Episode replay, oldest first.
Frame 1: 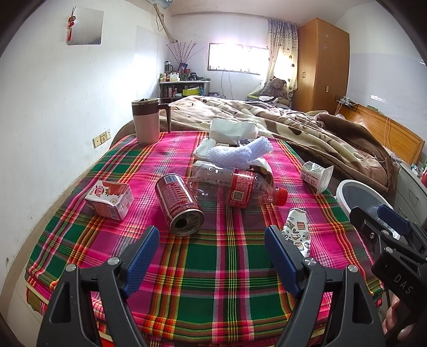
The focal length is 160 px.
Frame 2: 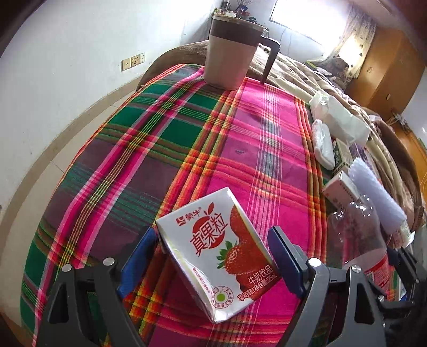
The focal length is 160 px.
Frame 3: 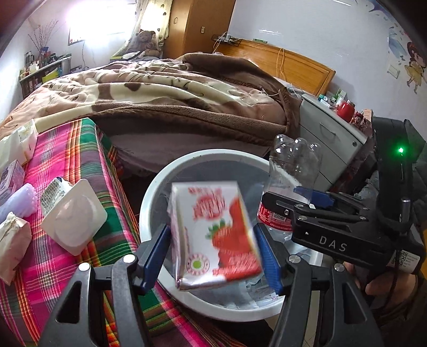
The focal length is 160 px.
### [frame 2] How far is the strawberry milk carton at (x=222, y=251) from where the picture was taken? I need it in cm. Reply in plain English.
Its depth is about 8.4 cm.

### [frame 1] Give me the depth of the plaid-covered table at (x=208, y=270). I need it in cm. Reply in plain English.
I'd say 17.6 cm.

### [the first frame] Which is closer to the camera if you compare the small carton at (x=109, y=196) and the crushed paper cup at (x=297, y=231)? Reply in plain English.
The crushed paper cup is nearer the lens.

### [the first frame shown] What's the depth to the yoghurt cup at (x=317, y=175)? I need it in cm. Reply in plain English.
28.4 cm or so.

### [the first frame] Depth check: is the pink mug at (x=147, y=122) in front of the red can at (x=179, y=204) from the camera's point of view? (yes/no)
No.

